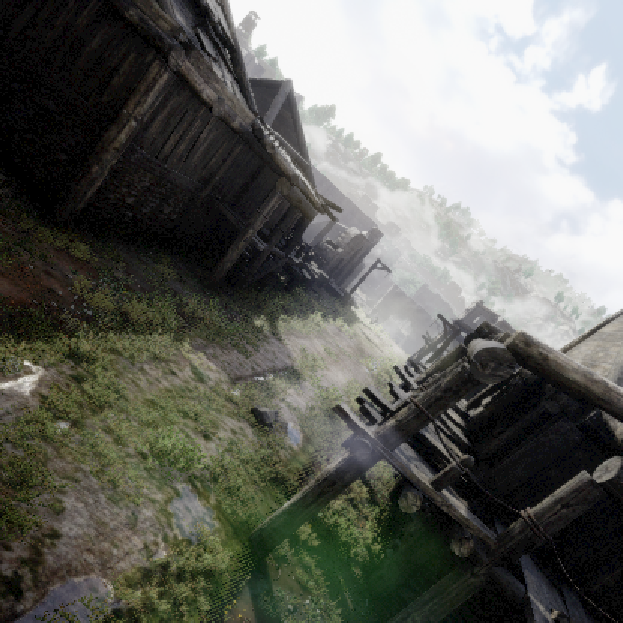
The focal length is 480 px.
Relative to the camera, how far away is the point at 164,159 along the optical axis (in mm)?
15063

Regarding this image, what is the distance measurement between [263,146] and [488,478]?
13542 millimetres

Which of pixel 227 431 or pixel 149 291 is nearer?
pixel 227 431

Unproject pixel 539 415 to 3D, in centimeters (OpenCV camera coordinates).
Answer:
(523, 237, 1020)

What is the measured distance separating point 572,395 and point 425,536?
3.90 meters

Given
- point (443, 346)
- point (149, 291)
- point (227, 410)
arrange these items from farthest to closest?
1. point (443, 346)
2. point (149, 291)
3. point (227, 410)

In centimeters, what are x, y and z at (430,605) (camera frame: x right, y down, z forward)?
(172, 427, 632)

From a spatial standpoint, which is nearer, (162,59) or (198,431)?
(198,431)

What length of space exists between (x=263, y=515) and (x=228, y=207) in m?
12.8

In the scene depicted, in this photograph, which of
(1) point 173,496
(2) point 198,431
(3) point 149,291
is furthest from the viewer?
(3) point 149,291

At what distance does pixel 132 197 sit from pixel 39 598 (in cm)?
1225

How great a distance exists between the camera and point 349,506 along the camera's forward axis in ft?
36.6

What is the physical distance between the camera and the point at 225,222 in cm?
2045

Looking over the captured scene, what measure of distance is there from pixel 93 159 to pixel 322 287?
24.7 meters

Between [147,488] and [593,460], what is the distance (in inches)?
296

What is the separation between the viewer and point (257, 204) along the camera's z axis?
72.7 ft

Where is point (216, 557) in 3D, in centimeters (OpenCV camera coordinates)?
(-132, 351, 664)

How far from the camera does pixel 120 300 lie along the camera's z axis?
38.4ft

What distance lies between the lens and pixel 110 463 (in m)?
6.76

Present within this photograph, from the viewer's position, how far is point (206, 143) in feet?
53.4

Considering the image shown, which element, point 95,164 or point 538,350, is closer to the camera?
point 538,350

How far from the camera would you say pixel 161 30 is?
1284 cm

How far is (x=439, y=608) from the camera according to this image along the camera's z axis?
6254 millimetres
